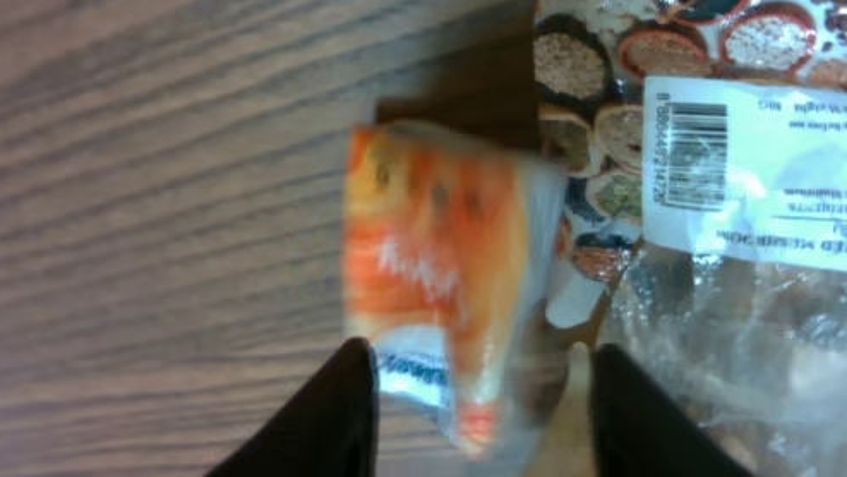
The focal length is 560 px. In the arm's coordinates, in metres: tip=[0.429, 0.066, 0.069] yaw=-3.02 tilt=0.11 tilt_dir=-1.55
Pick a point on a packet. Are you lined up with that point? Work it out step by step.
Packet: pixel (799, 143)
Going straight down, the gripper lands at: (497, 204)
Gap right in the image ≈ 0.063 m
Gap up in the image ≈ 0.032 m
Image right, in the arm's axes = (cos(yaw), sin(yaw)) = (cos(-3.02), sin(-3.02)) = (-0.993, -0.121)
Image up, in the arm's axes = (-sin(yaw), cos(yaw)) = (0.121, -0.993)
Move = gap right × image right + gap up × image up = 0.063 × (-0.993, -0.121) + 0.032 × (0.121, -0.993) = (-0.059, -0.039) m
Goal = tip + move = (0.429, 0.066) + (-0.059, -0.039) = (0.370, 0.027) m
Distance to move = √((-0.059)² + (-0.039)²) = 0.071 m
Lined up (within 0.02 m)? 0.071 ≥ 0.02, so no
